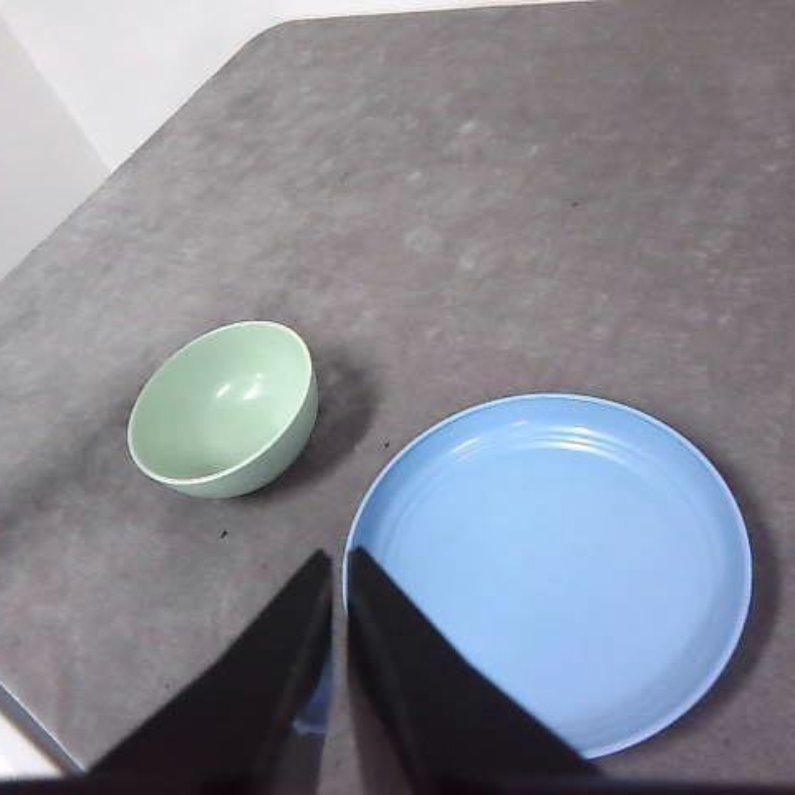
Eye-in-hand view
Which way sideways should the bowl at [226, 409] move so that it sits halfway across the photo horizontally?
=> Right
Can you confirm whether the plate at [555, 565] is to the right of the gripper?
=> Yes
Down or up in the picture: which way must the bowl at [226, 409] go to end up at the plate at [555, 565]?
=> Down
